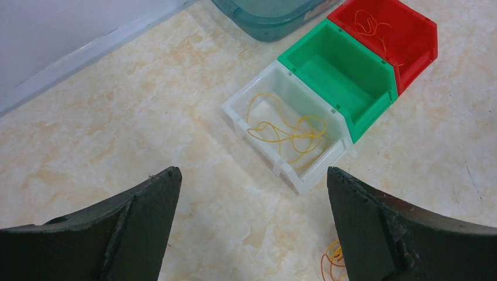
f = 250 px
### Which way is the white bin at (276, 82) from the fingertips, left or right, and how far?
0.041 m to the right.

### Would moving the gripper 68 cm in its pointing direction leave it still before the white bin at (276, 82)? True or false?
False.

